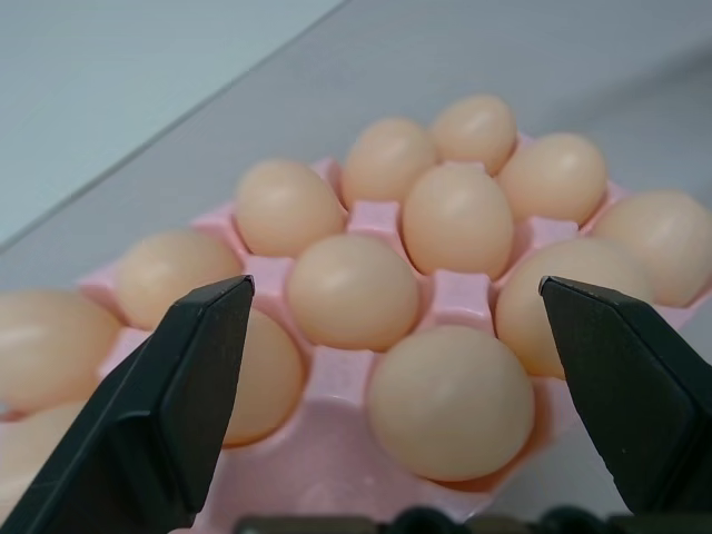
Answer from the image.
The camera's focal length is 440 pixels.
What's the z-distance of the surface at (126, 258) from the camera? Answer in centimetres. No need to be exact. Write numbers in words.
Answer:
fourteen centimetres
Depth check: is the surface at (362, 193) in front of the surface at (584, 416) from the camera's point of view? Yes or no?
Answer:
no
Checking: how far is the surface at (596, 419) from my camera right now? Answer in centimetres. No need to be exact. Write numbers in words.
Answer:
eight centimetres
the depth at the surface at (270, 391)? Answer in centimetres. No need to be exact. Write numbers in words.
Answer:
twelve centimetres
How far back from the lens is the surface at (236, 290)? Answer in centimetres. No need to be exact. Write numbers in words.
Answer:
nine centimetres
